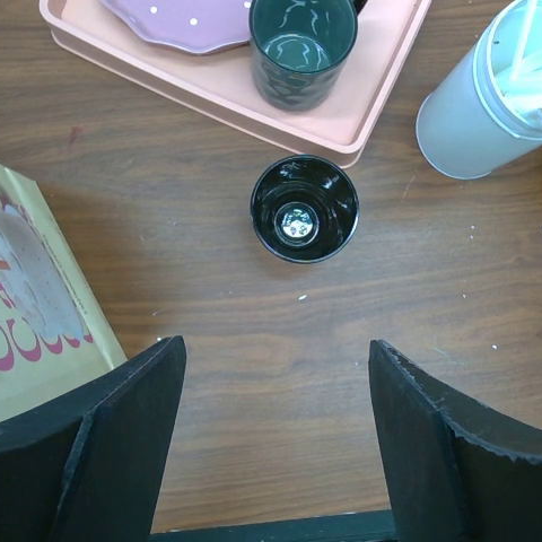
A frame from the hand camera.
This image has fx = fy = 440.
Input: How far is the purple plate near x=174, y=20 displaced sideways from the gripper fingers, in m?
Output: Left 0.111 metres
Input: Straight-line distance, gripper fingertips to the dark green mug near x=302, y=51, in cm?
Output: 37.2 centimetres
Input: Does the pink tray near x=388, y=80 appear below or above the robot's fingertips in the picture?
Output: Above
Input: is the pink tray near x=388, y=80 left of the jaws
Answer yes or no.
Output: No
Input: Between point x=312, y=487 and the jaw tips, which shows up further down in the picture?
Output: Point x=312, y=487
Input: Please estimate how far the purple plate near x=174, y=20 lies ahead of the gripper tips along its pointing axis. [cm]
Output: 38.9 centimetres
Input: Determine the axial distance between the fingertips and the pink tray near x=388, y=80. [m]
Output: 0.350 metres
